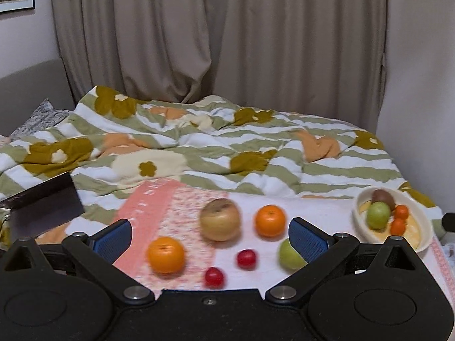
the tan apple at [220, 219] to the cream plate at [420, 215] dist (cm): 44.6
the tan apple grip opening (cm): 6.7
